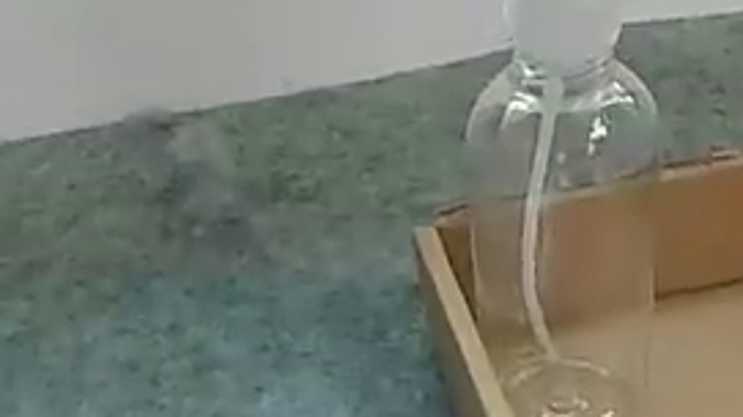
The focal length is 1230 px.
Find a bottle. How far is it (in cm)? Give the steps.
Pixel: (563, 124)
Edges: (470, 123), (656, 123)
Apparent size = 656 - 470 = 186 px
True size ≈ 3.8 cm
Depth = focal length * true size / apparent size = 1230 * 3.8 / 186 = 25.1 cm
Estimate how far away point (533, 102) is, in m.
0.25
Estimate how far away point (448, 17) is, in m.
0.44
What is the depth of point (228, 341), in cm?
35.6
